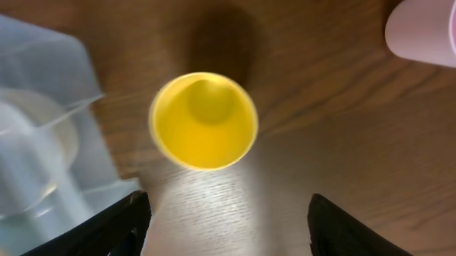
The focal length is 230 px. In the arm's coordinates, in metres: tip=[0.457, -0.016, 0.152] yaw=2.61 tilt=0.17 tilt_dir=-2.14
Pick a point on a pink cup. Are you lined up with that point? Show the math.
Pink cup: pixel (424, 32)
Going straight down, the gripper lands at: (225, 124)
Offset right in the picture ≈ 0.149 m
Offset up in the picture ≈ 0.083 m
Picture right, in the arm's axes = (cos(yaw), sin(yaw)) = (cos(2.61), sin(2.61)) = (-0.862, 0.507)
Picture up, in the arm's axes = (-sin(yaw), cos(yaw)) = (-0.507, -0.862)
Move = offset right × picture right + offset up × picture up = 0.149 × (-0.862, 0.507) + 0.083 × (-0.507, -0.862) = (-0.171, 0.004) m
New position = tip + move = (0.457, -0.016) + (-0.171, 0.004) = (0.286, -0.012) m
Length of the move = √((-0.171)² + 0.004²) = 0.171 m
Lined up (within 0.02 m)? 0.171 ≥ 0.02, so no
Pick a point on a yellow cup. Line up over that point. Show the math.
Yellow cup: pixel (203, 120)
Going straight down, the gripper lands at: (225, 124)
Offset right in the picture ≈ -0.024 m
Offset up in the picture ≈ 0.001 m
Picture right, in the arm's axes = (cos(yaw), sin(yaw)) = (cos(2.61), sin(2.61)) = (-0.862, 0.507)
Picture up, in the arm's axes = (-sin(yaw), cos(yaw)) = (-0.507, -0.862)
Move = offset right × picture right + offset up × picture up = -0.024 × (-0.862, 0.507) + 0.001 × (-0.507, -0.862) = (0.020, -0.013) m
New position = tip + move = (0.457, -0.016) + (0.020, -0.013) = (0.477, -0.029) m
Length of the move = √(0.020² + (-0.013)²) = 0.024 m
Lined up already (within 0.02 m)? 0.024 ≥ 0.02, so no
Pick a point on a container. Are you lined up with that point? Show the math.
Container: pixel (43, 85)
Going straight down, the gripper lands at: (225, 124)
Offset right in the picture ≈ -0.192 m
Offset up in the picture ≈ 0.038 m
Picture right, in the arm's axes = (cos(yaw), sin(yaw)) = (cos(2.61), sin(2.61)) = (-0.862, 0.507)
Picture up, in the arm's axes = (-sin(yaw), cos(yaw)) = (-0.507, -0.862)
Move = offset right × picture right + offset up × picture up = -0.192 × (-0.862, 0.507) + 0.038 × (-0.507, -0.862) = (0.146, -0.130) m
New position = tip + move = (0.457, -0.016) + (0.146, -0.130) = (0.603, -0.146) m
Length of the move = √(0.146² + (-0.130)²) = 0.195 m
Lined up (within 0.02 m)? 0.195 ≥ 0.02, so no
